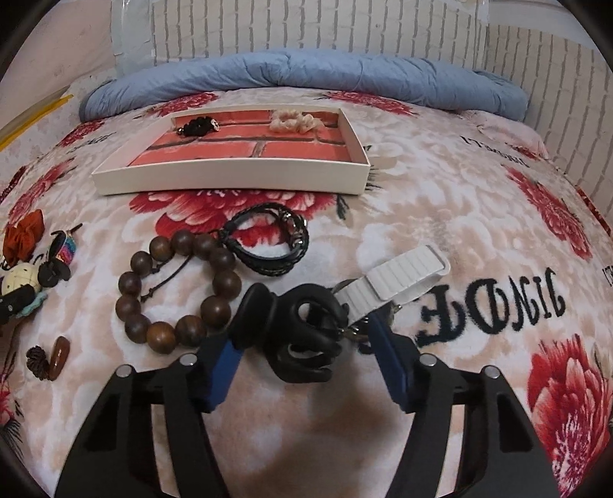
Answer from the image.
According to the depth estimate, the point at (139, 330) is 0.109 m from the camera.
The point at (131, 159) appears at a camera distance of 0.265 m.
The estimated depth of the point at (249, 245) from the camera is 0.177 m.
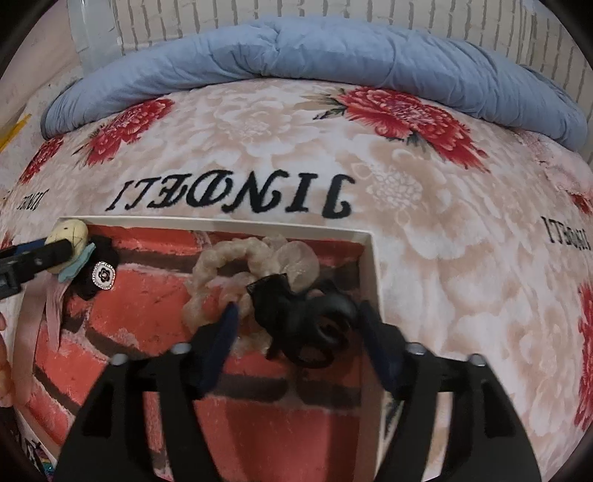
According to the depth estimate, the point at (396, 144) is 0.240 m from the camera.
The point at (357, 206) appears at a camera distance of 0.194 m.
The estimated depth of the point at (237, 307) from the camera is 0.107 m.
